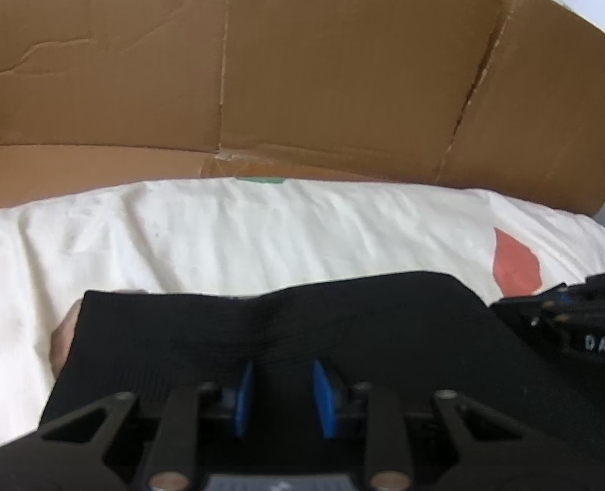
[request] Do you have the black garment in sight? Answer yes or no.
[reply] yes
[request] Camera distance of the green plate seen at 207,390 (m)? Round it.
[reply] There isn't a green plate in this view.
